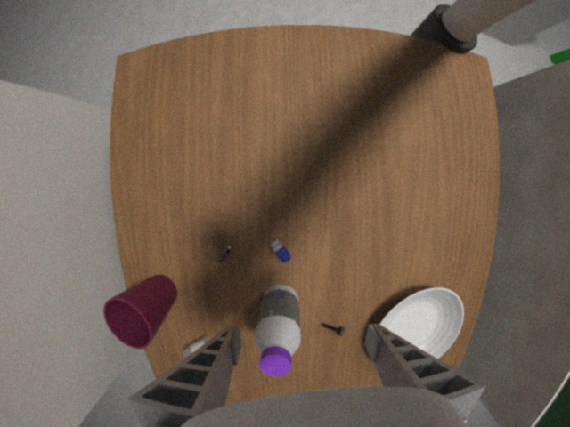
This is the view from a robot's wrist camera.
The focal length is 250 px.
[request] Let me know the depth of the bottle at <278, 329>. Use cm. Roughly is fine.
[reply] about 23 centimetres
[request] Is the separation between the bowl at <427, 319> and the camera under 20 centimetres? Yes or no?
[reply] no
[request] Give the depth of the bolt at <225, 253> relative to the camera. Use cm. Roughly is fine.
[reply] about 32 centimetres
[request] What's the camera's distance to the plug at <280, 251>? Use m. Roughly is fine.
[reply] about 0.32 metres
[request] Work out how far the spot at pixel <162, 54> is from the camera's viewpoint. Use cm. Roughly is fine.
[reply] about 29 centimetres
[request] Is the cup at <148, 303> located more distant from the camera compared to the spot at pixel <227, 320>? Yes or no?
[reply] no
